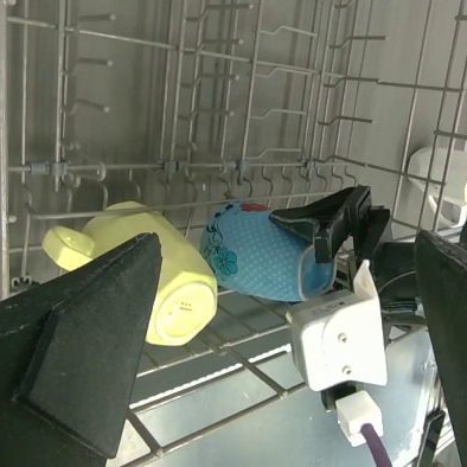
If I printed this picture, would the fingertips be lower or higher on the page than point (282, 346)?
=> higher
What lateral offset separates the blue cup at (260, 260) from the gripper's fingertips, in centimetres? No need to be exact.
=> 2 cm to the left
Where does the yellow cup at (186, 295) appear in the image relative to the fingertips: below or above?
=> below
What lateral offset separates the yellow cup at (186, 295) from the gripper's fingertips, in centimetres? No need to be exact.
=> 7 cm to the left
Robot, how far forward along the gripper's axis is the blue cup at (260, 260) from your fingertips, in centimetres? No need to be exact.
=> about 12 cm
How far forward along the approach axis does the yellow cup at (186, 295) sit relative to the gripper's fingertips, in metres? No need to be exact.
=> about 0.07 m
